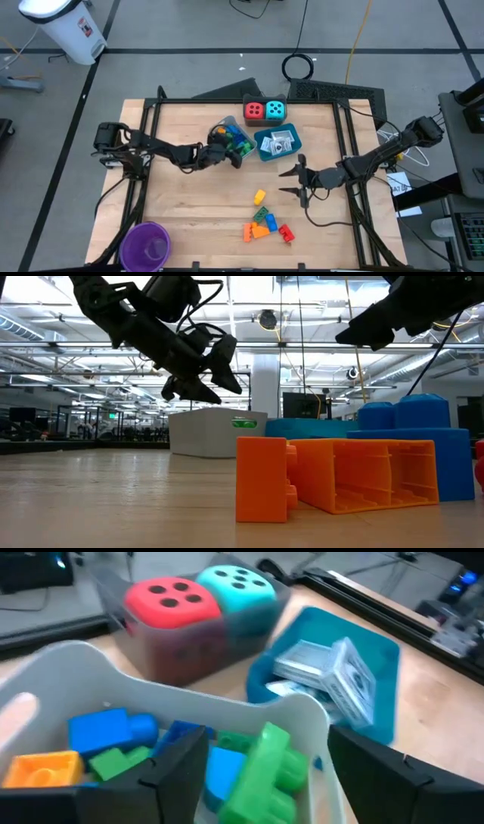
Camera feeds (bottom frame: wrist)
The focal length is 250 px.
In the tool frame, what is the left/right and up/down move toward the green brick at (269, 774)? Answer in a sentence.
Before approaching the green brick at (269, 774), the arm must first move 5 mm to the right and 43 mm down.
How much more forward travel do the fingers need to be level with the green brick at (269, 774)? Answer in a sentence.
Along the gripper's pointing direction, the green brick at (269, 774) lies ahead of the fingertips by 26 mm.
